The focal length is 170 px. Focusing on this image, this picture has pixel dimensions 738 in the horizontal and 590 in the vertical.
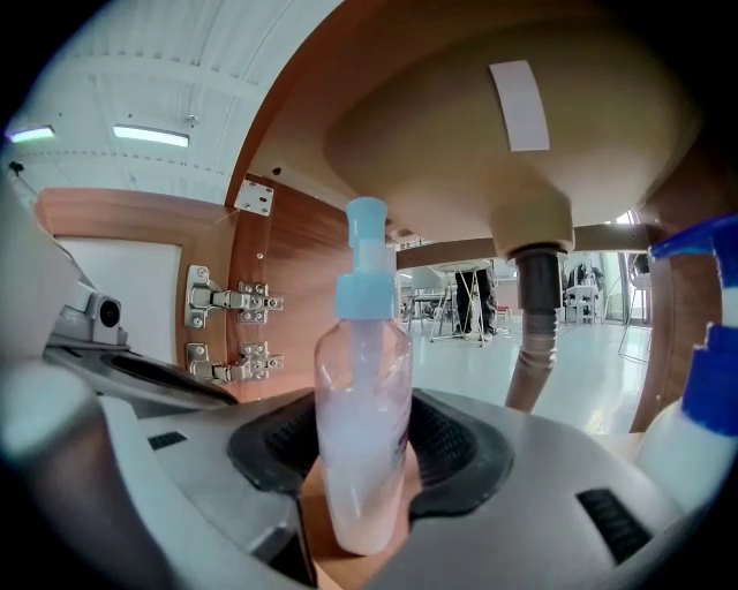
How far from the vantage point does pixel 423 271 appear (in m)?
1.899

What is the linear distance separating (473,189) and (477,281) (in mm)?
1579

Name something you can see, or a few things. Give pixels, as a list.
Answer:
- smooth beige sink bowl (461,128)
- ribbed drain pipe (536,335)
- spray bottle (675,462)

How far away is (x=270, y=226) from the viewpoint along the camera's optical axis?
20.5 cm

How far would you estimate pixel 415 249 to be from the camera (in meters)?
0.385

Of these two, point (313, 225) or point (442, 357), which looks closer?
point (313, 225)

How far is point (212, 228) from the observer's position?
0.138 m

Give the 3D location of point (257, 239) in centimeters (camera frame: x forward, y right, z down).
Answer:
(19.3, -13.9, -8.2)

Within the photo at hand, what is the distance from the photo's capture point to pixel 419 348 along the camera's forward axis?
1290 mm

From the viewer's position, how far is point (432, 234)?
21.0 cm

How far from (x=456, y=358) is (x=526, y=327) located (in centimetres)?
101.7

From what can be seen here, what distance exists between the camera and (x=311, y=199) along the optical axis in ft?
0.823

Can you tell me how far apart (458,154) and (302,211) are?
223mm

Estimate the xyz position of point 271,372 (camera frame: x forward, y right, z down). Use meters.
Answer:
(0.201, -0.124, 0.089)

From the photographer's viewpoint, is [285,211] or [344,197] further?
[344,197]

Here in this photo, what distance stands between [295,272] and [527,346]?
0.277 metres

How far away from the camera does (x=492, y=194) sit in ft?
0.356

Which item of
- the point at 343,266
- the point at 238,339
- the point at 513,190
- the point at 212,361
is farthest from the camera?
the point at 343,266
